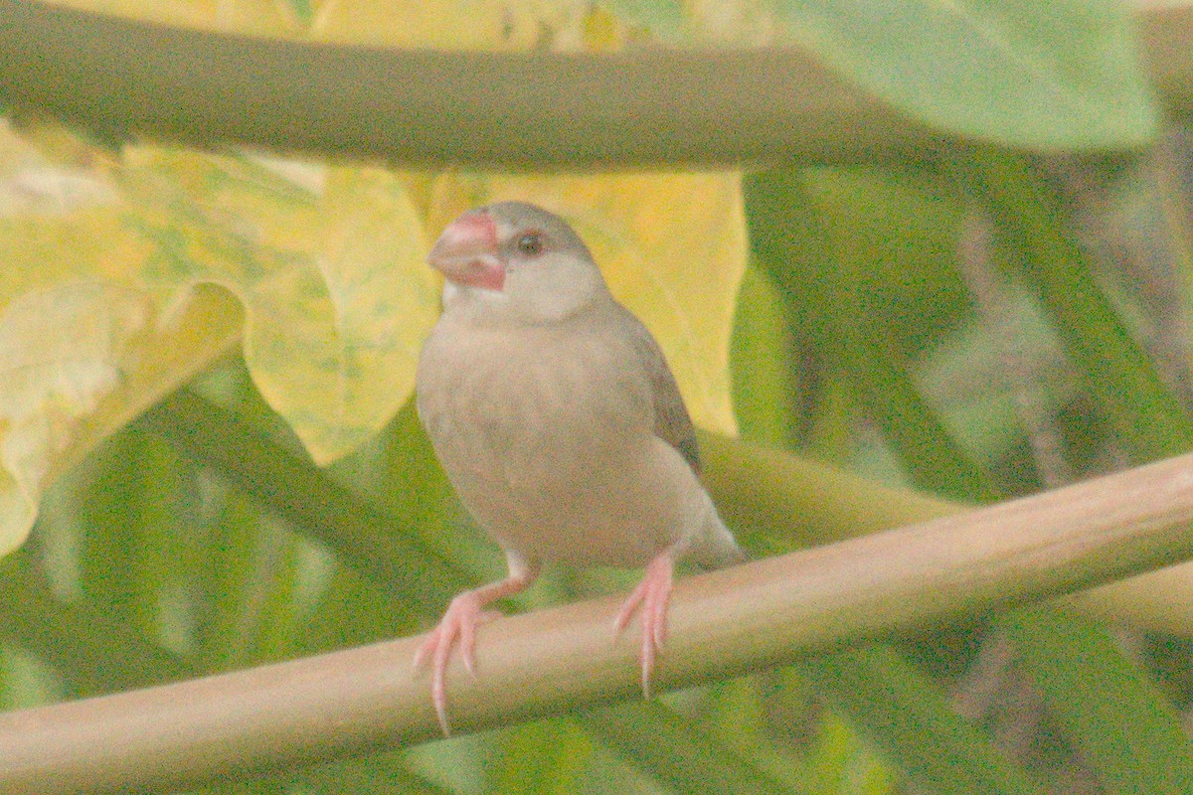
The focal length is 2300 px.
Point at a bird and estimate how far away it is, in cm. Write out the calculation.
Position in the image: (557, 426)
Opposite edges: (496, 205), (646, 695)
Apparent span = √((646 − 496)² + (695 − 205)²) = 512 px
True span ≈ 8.3 cm
Distance from the camera = focal length × true span ÷ apparent span = 2300 × 8.3 ÷ 512 = 37.3 cm
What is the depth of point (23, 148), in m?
0.328
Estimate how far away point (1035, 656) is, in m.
0.368
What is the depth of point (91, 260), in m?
0.317
